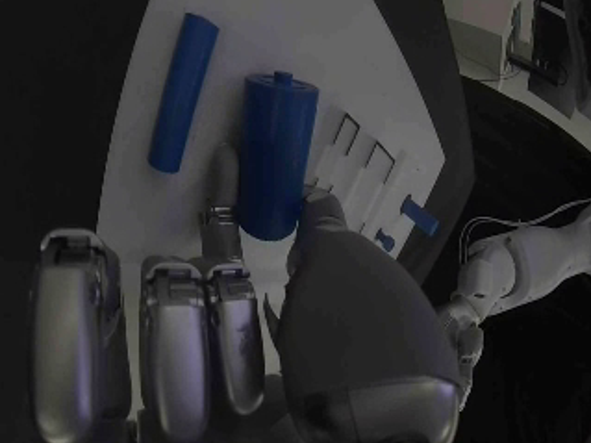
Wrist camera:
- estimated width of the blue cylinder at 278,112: 2.9cm.
